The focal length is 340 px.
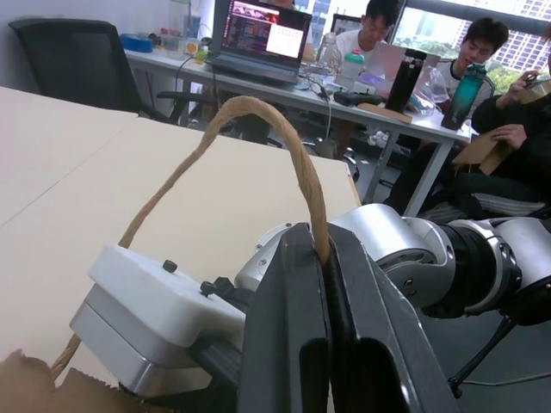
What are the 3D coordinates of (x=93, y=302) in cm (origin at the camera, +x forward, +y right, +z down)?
(12.5, -6.6, 3.4)

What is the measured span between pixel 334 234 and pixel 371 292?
0.02 meters

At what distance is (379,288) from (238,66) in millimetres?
1190

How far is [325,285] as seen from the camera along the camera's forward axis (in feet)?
0.24

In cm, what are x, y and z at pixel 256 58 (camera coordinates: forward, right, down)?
(120.1, -6.2, -53.3)

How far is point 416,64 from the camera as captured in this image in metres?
1.07

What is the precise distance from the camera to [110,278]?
12.2 centimetres

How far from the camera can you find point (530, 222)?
0.869 feet

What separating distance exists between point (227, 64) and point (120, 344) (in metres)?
1.16

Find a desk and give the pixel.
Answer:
(321, 104)

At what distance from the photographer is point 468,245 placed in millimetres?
231

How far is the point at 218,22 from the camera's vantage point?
114.6cm

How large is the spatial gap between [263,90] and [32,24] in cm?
68.2

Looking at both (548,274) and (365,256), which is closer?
(365,256)

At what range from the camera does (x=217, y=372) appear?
11.2 centimetres

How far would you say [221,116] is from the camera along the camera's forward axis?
106 mm

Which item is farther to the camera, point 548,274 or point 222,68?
point 222,68

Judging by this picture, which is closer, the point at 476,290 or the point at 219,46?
the point at 476,290
